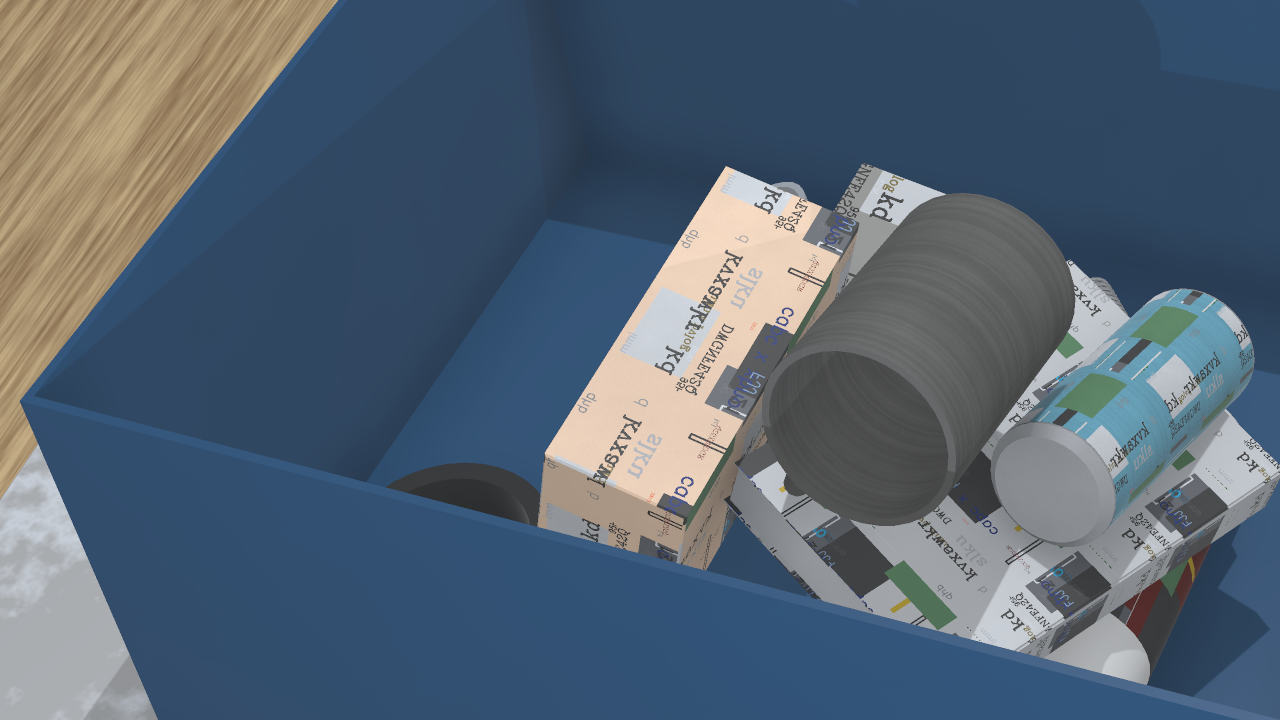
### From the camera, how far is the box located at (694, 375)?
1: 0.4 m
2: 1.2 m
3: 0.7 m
2: 1.2 m

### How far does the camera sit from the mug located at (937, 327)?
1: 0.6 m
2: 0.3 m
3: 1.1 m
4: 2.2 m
3: 1.1 m

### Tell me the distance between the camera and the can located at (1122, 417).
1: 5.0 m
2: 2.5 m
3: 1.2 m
3: 1.2 m

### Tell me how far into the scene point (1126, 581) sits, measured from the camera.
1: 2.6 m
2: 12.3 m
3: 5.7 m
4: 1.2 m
4: 1.2 m

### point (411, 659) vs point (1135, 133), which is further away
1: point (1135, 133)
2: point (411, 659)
1: point (1135, 133)

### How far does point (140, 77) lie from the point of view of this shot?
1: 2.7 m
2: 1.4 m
1: 2.7 m

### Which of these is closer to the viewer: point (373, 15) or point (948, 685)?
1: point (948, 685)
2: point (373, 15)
1: point (948, 685)

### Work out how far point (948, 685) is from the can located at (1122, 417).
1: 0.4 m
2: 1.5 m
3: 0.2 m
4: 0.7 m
3: 0.2 m

